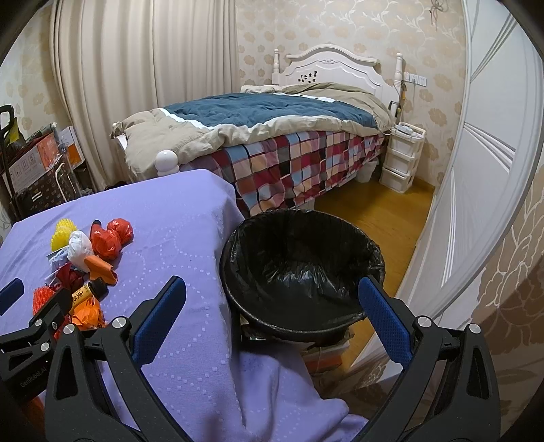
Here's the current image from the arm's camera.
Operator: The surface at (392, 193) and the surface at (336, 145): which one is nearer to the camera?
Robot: surface at (336, 145)
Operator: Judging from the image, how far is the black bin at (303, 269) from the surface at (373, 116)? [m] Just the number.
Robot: 1.324
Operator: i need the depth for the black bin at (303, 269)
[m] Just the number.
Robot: 0.457
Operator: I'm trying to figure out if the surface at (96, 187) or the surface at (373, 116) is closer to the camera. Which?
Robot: surface at (373, 116)
